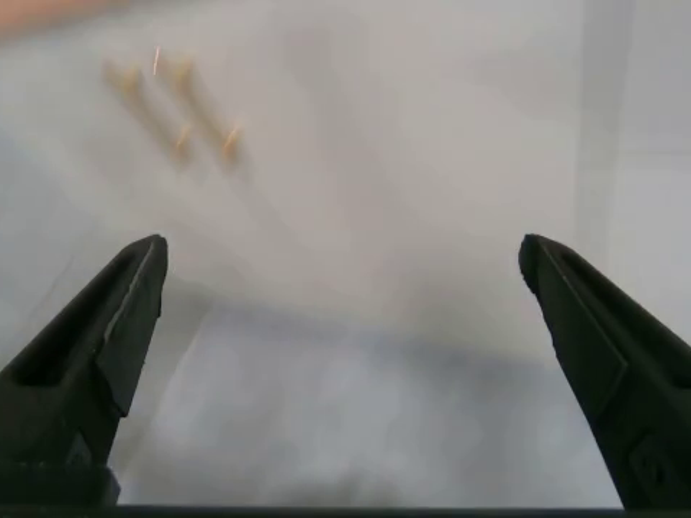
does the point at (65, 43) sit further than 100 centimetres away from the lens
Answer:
no
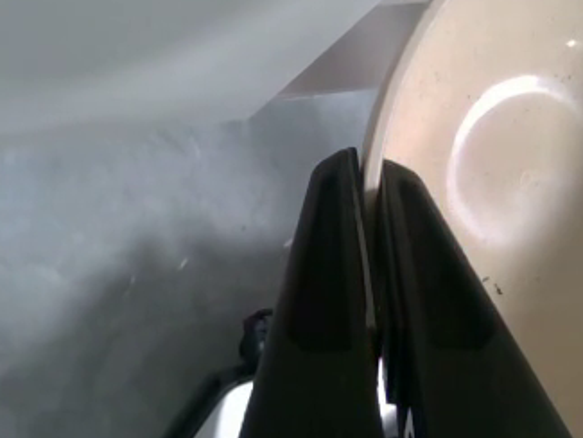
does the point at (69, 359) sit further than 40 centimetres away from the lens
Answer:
yes
